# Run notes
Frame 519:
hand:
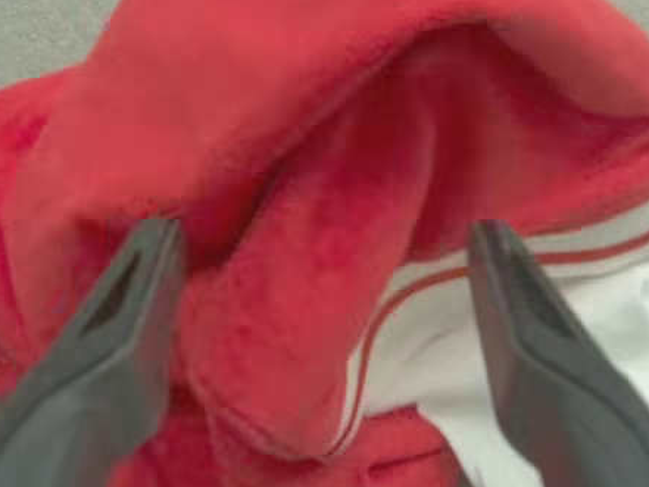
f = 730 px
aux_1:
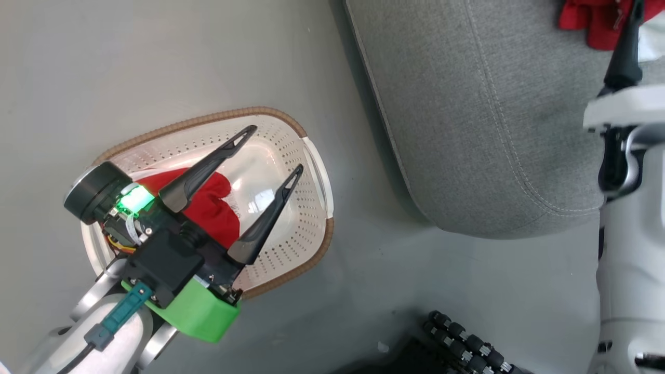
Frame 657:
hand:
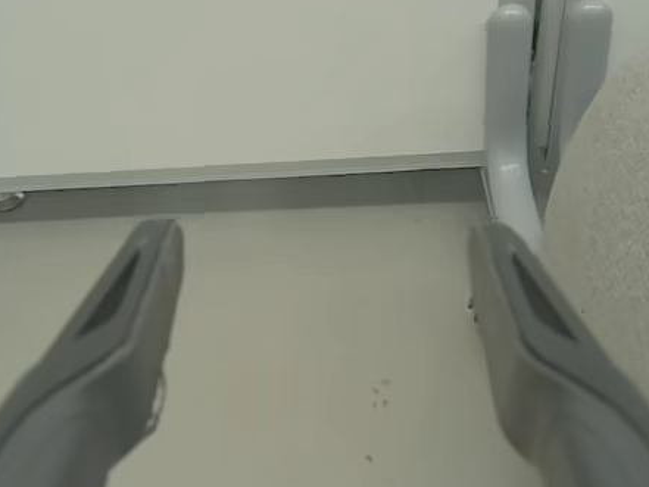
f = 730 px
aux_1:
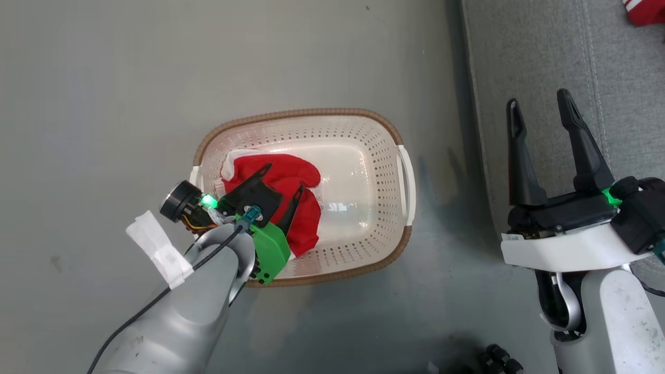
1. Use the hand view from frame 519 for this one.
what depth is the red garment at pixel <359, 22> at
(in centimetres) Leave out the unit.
9.6
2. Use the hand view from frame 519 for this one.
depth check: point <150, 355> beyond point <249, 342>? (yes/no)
No
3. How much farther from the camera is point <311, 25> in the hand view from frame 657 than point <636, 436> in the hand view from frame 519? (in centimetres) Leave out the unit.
58.4
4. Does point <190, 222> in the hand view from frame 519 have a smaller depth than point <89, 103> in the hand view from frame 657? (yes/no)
Yes
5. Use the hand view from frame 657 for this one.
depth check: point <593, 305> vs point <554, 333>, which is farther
point <593, 305>
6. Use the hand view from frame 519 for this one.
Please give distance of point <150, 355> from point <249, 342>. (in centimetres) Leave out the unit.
2.5
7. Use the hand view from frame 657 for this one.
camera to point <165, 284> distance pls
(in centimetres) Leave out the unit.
10.1
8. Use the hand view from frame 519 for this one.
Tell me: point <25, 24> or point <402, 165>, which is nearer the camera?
point <402, 165>
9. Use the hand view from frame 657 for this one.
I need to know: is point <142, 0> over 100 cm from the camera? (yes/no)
No
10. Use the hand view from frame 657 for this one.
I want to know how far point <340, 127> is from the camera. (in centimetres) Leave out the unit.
73.0
